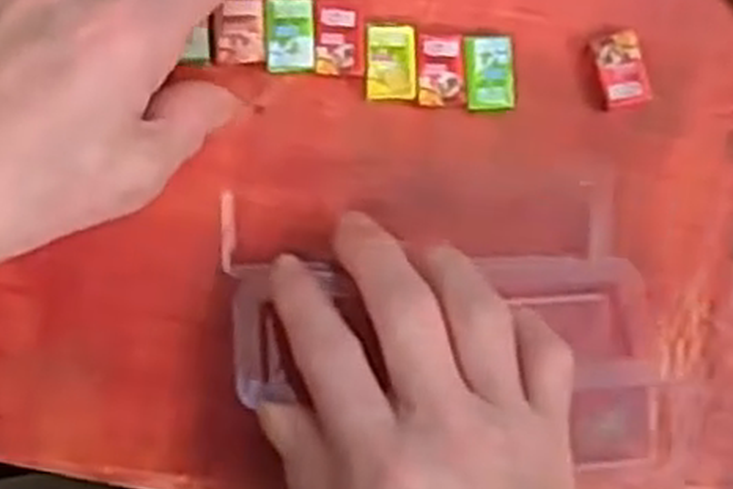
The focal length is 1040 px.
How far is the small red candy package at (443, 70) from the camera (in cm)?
35.9
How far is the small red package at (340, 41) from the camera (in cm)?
35.6
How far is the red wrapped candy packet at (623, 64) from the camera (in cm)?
36.6
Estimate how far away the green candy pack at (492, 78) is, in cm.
36.0
